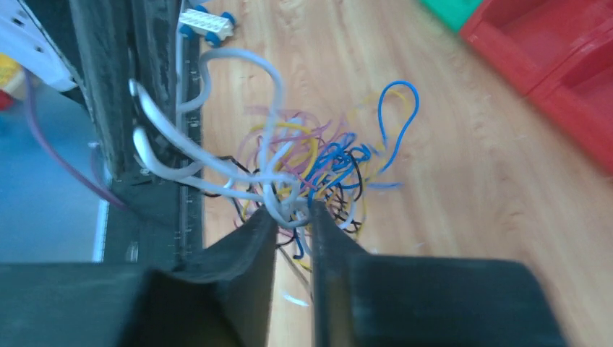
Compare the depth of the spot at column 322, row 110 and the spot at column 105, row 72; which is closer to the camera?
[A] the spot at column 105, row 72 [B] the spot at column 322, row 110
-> [A]
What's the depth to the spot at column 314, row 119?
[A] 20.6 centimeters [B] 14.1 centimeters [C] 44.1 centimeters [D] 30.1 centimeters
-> [C]
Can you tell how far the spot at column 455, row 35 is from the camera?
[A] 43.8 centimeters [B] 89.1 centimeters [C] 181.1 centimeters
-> [A]
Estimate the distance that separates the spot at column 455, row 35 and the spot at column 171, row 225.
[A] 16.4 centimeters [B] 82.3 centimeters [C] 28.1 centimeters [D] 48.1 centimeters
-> [D]
